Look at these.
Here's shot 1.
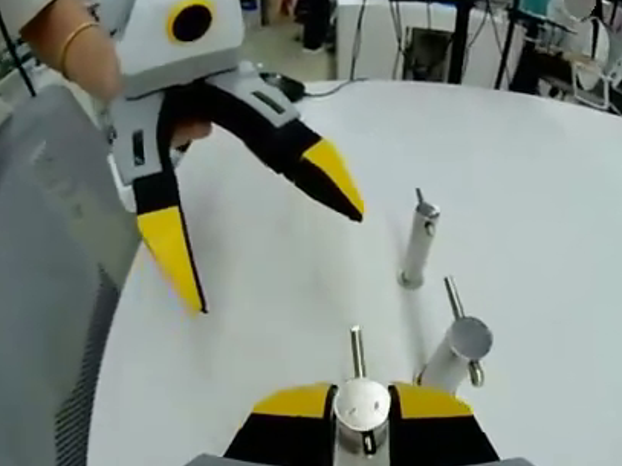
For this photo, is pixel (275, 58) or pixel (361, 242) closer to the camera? Pixel (361, 242).
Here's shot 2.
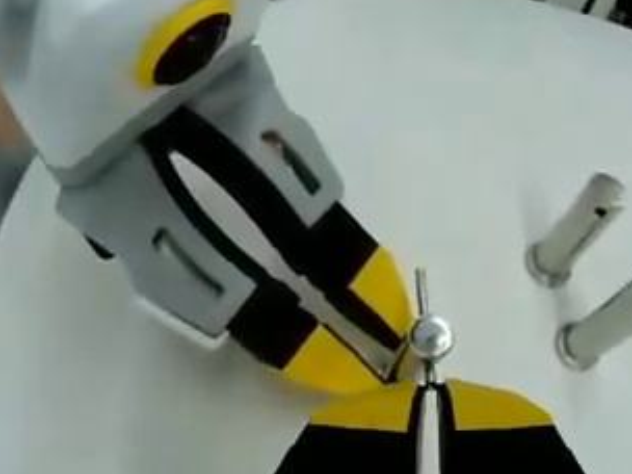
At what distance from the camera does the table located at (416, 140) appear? 24.8 centimetres.
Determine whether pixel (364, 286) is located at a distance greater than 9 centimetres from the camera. Yes.
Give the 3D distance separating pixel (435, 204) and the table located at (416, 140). 4.7 centimetres.
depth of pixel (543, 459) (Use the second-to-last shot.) 11.1 centimetres.
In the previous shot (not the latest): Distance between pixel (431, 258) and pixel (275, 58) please 351.7 centimetres.
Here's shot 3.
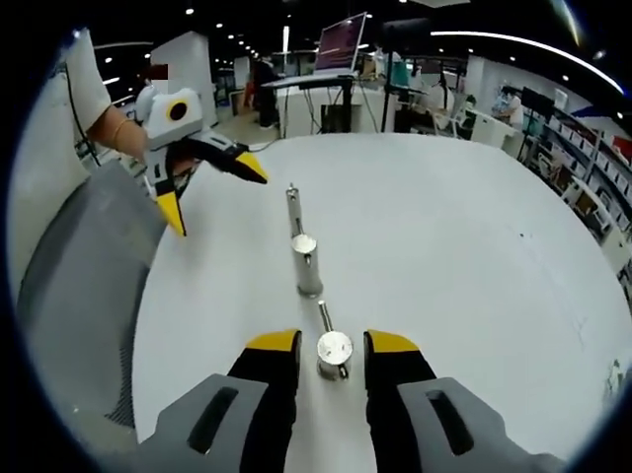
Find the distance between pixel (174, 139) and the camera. 18.0 centimetres.
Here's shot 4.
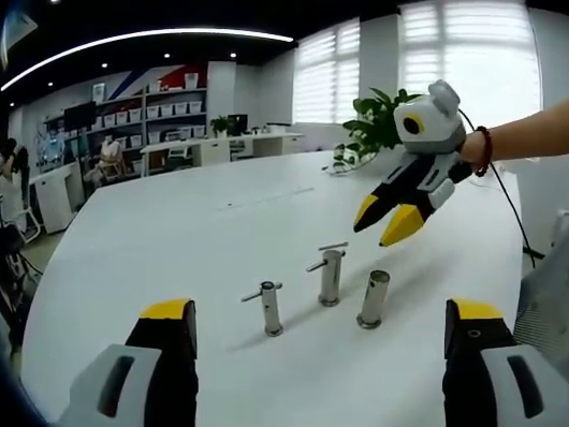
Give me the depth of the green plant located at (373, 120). 82.2 centimetres.
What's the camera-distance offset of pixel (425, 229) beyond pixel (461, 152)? 19.9 centimetres.
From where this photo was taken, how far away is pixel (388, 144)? 77.2 centimetres.
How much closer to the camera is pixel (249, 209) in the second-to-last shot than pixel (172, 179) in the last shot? 54.4 centimetres.
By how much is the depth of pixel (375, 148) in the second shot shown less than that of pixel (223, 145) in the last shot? 270.2 centimetres.
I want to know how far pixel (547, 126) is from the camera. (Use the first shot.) 37.6 centimetres.
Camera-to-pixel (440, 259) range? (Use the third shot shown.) 22.3 centimetres.
